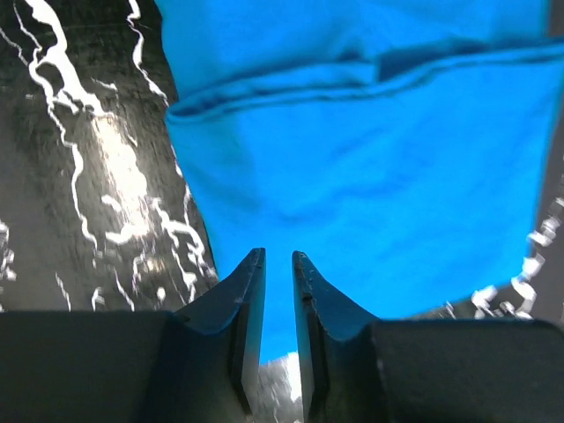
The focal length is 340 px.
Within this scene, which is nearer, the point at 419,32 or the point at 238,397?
the point at 238,397

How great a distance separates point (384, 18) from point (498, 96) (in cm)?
9.2

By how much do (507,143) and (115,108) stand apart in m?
0.236

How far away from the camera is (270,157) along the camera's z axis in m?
0.185

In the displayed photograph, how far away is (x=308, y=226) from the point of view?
21.1 centimetres

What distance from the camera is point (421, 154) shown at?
0.688ft

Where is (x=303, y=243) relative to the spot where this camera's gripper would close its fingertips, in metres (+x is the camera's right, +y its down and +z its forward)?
(0.015, -0.001, 0.065)

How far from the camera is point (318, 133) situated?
0.603ft

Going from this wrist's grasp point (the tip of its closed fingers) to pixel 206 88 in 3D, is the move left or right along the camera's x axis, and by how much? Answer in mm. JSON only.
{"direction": "left", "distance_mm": 36}

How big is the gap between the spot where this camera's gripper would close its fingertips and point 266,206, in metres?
0.055

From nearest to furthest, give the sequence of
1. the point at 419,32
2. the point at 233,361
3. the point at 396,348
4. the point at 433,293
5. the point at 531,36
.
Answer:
1. the point at 396,348
2. the point at 233,361
3. the point at 419,32
4. the point at 531,36
5. the point at 433,293

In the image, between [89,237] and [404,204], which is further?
[404,204]

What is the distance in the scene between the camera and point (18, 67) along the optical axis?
15.8cm

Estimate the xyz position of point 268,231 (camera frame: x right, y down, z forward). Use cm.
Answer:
(-0.9, 1.0, 20.5)

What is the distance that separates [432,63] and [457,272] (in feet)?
0.498

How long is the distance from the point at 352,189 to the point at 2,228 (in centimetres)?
19.7

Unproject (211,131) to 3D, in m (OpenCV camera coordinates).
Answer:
(-0.036, -0.041, 0.170)

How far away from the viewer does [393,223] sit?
0.737ft

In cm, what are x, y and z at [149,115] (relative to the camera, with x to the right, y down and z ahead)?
(-7.0, -5.2, 17.9)

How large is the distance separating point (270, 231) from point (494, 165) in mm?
154

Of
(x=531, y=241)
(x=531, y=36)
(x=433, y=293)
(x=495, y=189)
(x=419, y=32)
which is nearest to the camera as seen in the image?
(x=419, y=32)

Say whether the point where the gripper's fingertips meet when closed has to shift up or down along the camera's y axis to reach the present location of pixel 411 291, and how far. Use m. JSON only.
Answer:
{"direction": "down", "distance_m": 0.037}

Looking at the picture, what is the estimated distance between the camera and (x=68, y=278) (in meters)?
0.206

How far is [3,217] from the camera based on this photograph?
18.3 cm

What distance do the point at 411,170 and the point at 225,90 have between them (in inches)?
4.79

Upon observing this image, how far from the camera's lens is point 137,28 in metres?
0.163
